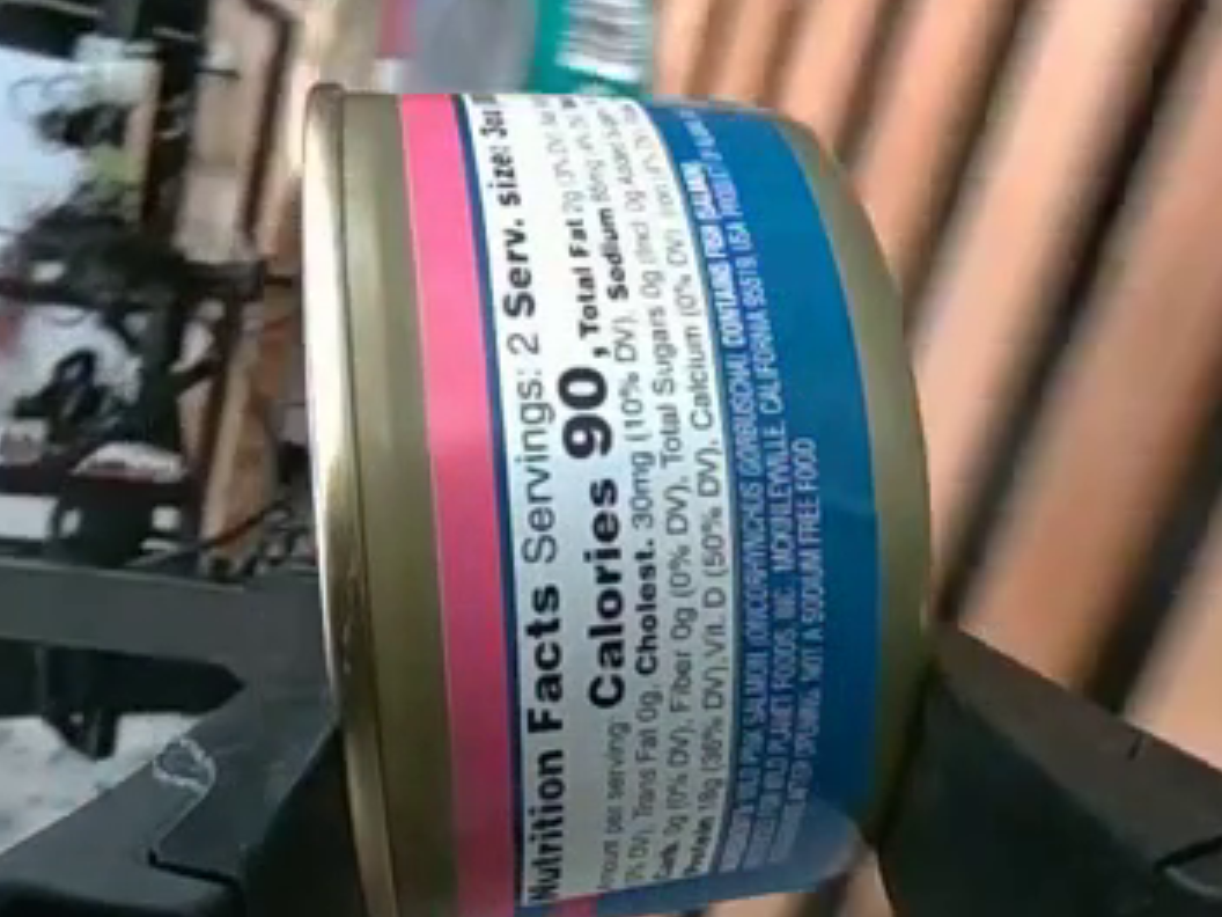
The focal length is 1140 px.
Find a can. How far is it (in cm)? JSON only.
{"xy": [623, 470], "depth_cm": 7.7}
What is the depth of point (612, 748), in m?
0.081
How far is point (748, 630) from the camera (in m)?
0.080
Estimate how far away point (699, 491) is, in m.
0.078
